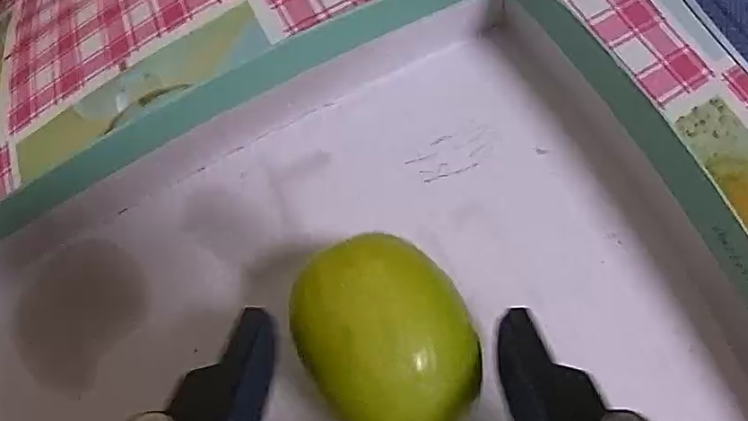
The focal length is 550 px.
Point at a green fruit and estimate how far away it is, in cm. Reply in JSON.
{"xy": [381, 327], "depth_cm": 10.6}
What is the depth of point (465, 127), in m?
0.165
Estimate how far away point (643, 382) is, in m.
0.124
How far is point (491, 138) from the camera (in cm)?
16.3
